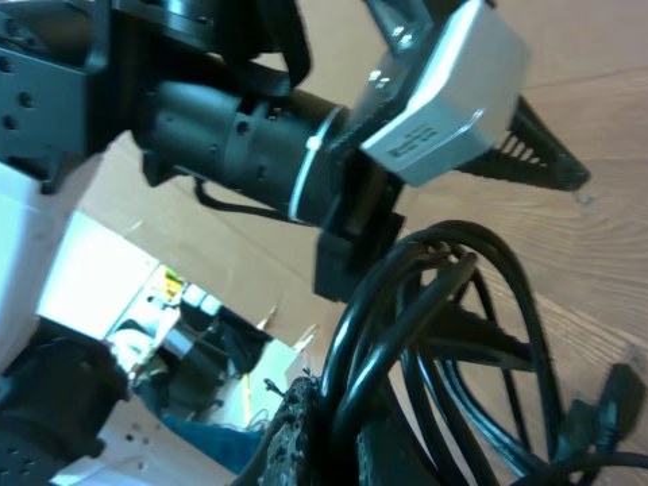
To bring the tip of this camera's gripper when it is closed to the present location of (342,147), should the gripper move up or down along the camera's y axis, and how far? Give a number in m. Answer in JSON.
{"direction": "up", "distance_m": 0.067}

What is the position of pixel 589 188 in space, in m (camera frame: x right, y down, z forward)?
(0.357, -0.074, 0.565)

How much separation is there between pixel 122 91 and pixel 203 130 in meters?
0.038

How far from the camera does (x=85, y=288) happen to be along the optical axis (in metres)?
3.908

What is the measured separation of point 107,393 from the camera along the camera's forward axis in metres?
0.350

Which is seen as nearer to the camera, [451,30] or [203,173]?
[451,30]

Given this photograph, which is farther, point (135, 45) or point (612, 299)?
point (612, 299)

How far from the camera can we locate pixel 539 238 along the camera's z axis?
1.936ft

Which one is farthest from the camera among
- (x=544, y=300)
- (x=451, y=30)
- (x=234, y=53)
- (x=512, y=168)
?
(x=544, y=300)

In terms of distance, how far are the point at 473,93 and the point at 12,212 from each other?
8.75 inches

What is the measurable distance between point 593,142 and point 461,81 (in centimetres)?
62.9

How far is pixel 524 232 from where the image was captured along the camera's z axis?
0.622 metres

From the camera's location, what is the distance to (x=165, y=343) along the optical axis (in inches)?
151.47

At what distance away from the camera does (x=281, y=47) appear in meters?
0.182

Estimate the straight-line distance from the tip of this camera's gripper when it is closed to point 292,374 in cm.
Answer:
94.9

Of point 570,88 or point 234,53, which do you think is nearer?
point 234,53

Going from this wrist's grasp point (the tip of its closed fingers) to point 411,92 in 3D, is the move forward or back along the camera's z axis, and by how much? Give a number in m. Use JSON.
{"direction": "forward", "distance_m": 0.022}

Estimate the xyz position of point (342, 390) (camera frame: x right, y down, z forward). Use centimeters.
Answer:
(0.4, 2.8, 8.2)

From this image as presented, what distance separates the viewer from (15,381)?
1.007 ft

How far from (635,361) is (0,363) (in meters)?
0.507

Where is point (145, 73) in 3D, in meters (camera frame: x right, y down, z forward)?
(-0.077, -0.074, 0.194)

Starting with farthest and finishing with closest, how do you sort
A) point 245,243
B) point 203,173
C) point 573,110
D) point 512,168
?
point 245,243, point 573,110, point 512,168, point 203,173

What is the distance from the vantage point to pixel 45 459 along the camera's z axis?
311mm

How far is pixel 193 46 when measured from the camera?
7.35 inches

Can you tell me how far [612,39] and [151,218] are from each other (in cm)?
88.8

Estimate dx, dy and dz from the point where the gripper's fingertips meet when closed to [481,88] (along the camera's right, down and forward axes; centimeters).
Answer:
(3.6, -7.5, 1.8)

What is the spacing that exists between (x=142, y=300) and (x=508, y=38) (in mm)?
4274
